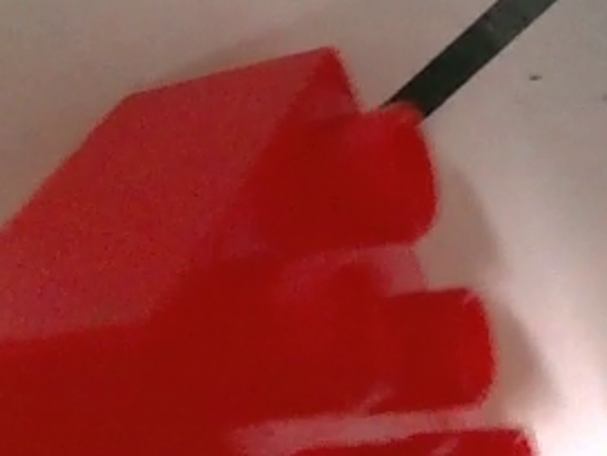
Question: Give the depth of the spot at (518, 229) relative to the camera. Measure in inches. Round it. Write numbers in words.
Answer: Three inches.

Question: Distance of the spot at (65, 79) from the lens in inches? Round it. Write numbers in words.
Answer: Three inches.

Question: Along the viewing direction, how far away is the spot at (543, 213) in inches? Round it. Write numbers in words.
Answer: Three inches.

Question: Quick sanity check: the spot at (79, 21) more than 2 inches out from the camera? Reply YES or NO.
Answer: YES.

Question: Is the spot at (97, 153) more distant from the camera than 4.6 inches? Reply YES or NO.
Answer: NO.

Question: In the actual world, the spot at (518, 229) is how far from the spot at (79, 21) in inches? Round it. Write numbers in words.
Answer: Two inches.

